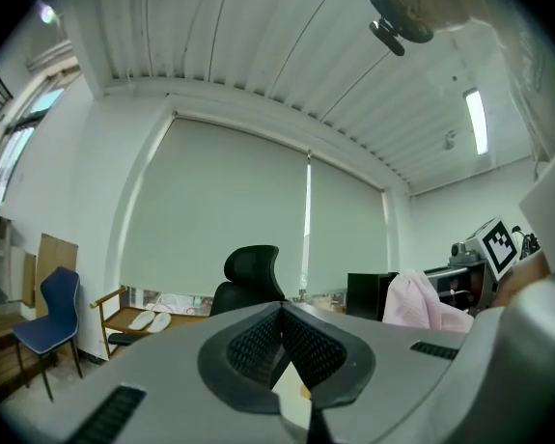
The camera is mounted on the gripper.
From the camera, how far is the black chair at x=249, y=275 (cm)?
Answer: Around 48.3 cm
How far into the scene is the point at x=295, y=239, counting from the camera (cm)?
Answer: Around 157.4 cm
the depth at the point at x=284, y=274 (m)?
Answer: Around 1.437 m
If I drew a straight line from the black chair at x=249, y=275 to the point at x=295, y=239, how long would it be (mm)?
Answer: Around 1131 mm
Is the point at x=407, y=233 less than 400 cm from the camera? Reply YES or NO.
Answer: YES
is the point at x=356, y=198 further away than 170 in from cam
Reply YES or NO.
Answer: NO
